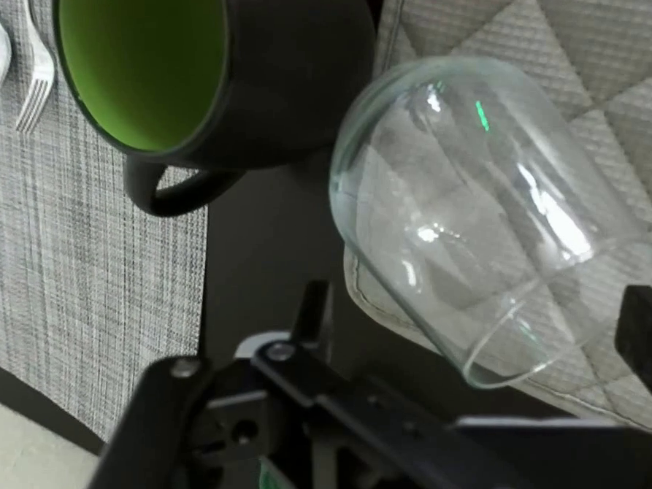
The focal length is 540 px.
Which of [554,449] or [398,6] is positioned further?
[398,6]

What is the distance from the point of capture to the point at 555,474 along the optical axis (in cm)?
8.2

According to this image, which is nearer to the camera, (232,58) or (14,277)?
(232,58)

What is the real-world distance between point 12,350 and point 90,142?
24.1cm

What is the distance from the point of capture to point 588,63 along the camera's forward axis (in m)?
0.204

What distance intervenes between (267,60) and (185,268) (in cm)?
21.4

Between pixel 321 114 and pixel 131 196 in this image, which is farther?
pixel 131 196

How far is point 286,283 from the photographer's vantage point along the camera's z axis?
0.321m

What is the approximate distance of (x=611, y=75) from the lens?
0.659 feet

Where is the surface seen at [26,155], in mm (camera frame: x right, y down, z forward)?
(-225, -67, 426)

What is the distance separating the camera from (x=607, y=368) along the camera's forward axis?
229mm

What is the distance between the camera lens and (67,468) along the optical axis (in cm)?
48.0

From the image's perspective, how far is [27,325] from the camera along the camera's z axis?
48.7 centimetres

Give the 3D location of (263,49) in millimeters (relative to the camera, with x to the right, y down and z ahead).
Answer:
(-20, -63, 175)

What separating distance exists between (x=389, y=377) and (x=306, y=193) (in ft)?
0.371

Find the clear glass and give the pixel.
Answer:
(476, 214)

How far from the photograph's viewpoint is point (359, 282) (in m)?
0.290

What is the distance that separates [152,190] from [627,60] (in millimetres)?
199
